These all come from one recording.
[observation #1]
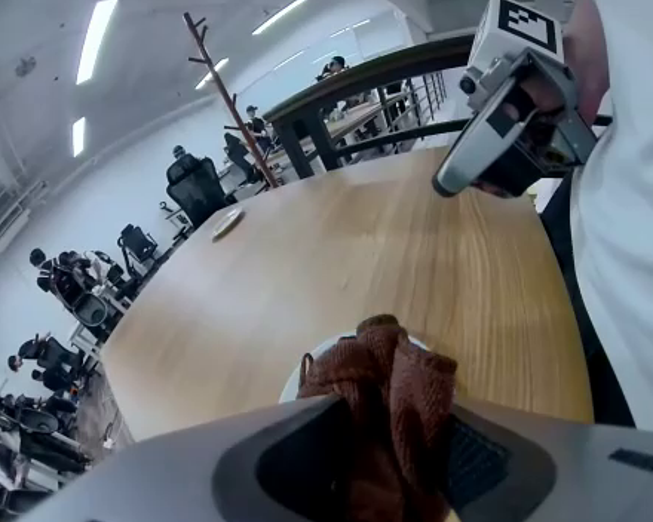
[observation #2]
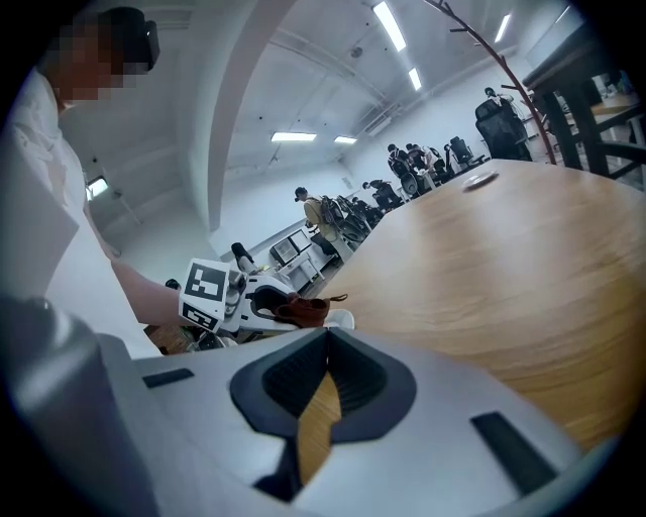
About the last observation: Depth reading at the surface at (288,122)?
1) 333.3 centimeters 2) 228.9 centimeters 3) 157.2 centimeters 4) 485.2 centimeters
2
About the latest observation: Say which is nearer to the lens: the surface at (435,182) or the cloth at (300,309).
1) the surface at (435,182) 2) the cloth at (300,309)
2
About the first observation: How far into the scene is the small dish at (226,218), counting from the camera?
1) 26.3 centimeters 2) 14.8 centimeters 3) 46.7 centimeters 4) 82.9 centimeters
4
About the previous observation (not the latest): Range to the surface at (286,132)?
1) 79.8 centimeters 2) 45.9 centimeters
1
